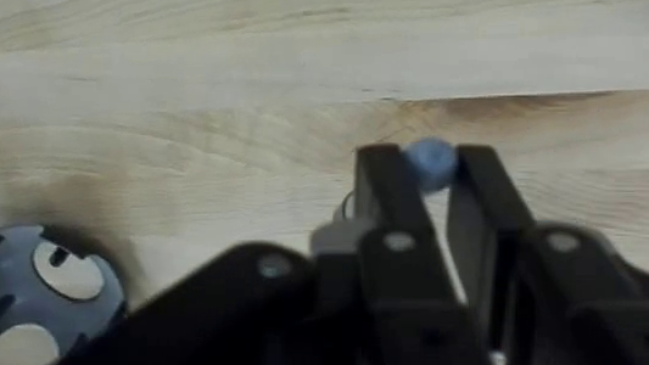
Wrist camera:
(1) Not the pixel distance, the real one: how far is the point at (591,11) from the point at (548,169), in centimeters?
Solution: About 8.4 cm.
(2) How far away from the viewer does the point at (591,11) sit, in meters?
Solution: About 0.376 m.
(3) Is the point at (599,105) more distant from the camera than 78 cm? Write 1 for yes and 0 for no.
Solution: 0
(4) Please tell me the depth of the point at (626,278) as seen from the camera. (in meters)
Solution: About 0.125 m.
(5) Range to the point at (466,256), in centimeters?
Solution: About 16.0 cm.
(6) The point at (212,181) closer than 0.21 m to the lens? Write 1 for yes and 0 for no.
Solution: 0
